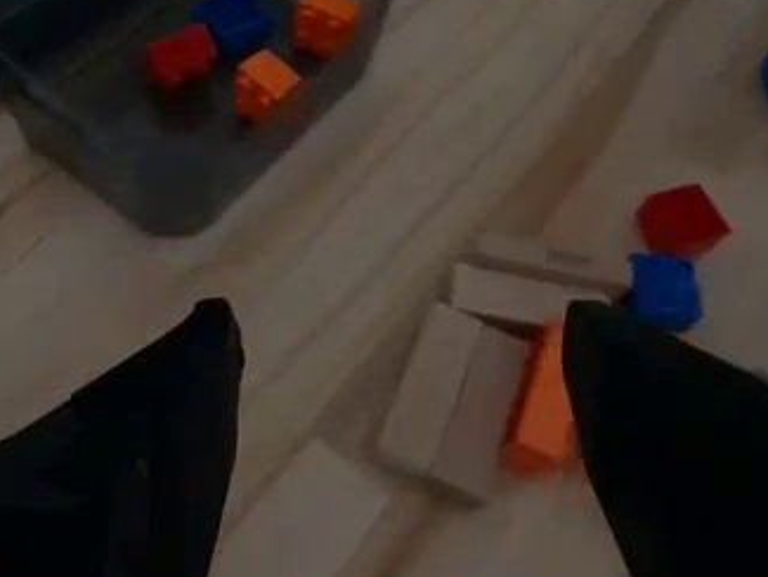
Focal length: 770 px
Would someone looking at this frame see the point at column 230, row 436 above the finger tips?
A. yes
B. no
B
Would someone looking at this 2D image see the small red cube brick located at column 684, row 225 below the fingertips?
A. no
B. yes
A
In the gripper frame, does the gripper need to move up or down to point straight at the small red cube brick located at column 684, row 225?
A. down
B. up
A
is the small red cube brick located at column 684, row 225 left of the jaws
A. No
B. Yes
A
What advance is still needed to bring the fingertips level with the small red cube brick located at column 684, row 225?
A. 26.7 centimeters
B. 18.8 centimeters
A
